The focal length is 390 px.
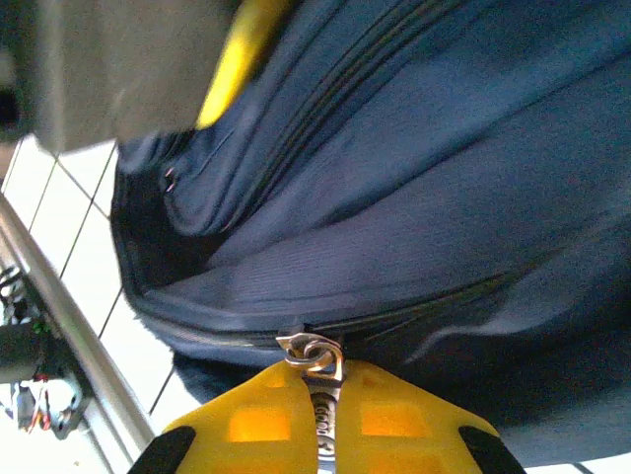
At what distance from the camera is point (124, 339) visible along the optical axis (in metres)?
0.356

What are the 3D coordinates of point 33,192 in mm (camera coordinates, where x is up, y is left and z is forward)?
(61, 349, 477)

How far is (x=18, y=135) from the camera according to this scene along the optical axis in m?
0.085

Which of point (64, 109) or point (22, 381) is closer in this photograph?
point (64, 109)

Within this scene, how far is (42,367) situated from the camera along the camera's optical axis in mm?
405

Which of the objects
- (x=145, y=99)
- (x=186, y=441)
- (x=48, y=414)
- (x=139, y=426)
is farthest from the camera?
(x=48, y=414)

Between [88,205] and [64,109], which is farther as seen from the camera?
[88,205]

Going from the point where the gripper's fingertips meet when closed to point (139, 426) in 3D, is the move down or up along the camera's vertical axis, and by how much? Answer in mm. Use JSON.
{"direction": "down", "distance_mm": 126}

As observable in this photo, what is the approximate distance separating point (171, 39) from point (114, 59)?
1.1cm

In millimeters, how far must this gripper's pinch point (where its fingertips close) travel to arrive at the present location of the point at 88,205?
401

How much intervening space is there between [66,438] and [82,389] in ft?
0.224

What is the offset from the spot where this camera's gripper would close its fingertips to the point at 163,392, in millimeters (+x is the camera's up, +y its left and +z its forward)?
(-92, 129, 230)

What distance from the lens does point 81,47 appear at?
6.5cm

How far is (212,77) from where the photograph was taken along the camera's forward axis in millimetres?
86

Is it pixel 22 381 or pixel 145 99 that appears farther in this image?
pixel 22 381

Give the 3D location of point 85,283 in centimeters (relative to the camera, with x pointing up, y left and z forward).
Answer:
(-4.4, 23.7, 39.8)

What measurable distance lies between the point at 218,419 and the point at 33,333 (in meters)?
0.444

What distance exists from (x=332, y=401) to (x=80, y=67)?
0.077 meters

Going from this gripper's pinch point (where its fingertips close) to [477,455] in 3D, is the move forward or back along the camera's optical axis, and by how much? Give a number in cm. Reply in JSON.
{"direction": "back", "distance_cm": 3.9}

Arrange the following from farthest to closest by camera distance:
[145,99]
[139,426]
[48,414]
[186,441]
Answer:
[48,414] > [139,426] > [145,99] > [186,441]

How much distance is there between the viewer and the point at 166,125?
92 mm

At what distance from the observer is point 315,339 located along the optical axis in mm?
83

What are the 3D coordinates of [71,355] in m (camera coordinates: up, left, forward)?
(-0.117, 0.249, 0.394)

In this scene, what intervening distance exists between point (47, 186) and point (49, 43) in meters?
0.482

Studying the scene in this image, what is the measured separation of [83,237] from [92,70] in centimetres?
39.5

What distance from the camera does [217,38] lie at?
3.05 inches

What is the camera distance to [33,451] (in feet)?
1.403
